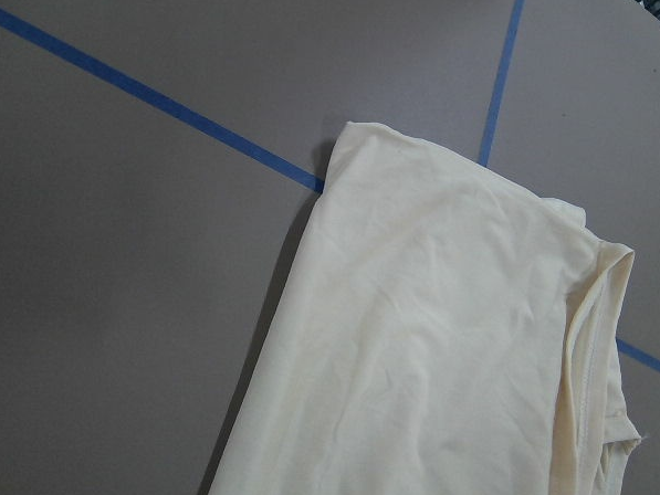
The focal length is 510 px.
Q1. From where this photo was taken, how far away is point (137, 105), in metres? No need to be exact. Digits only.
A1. 0.31

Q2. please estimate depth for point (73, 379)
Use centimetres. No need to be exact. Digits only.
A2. 26

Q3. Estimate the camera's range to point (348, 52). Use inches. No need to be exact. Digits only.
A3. 15

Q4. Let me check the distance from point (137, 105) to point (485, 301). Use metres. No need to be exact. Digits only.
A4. 0.27

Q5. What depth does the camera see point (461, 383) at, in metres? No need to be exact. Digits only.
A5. 0.35

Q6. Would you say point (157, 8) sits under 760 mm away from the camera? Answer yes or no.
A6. Yes.

